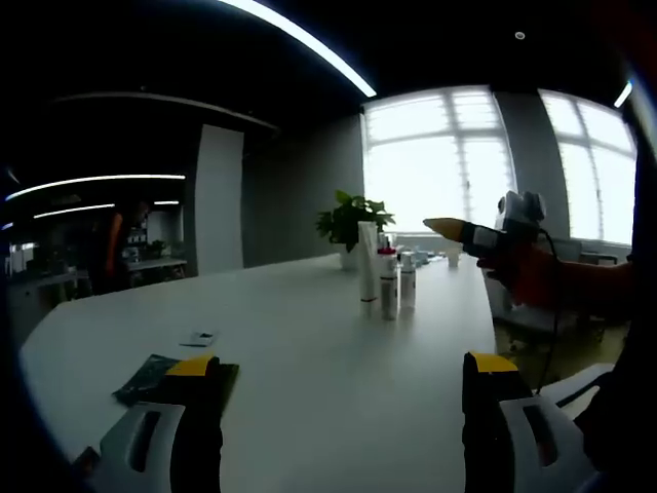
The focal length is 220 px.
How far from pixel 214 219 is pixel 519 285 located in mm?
3022

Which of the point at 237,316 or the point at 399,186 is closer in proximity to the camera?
the point at 237,316

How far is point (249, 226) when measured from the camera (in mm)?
3471

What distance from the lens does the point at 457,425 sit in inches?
5.23

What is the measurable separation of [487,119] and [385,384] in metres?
2.658

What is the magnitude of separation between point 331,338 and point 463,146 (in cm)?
239.9

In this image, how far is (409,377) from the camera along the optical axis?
22.4 centimetres

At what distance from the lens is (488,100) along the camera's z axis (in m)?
1.505

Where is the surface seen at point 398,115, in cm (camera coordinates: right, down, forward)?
(72.3, -173.1, 213.8)

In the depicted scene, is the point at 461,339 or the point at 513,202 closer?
the point at 513,202

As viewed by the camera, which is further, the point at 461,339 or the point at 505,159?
the point at 505,159

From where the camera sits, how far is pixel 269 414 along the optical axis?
168 millimetres

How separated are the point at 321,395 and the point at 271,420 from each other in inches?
2.48

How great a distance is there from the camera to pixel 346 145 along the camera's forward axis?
8.198 ft

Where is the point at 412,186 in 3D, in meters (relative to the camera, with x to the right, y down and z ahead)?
(0.812, -0.809, 2.224)

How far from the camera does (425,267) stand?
3.311ft

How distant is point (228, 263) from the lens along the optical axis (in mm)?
2733
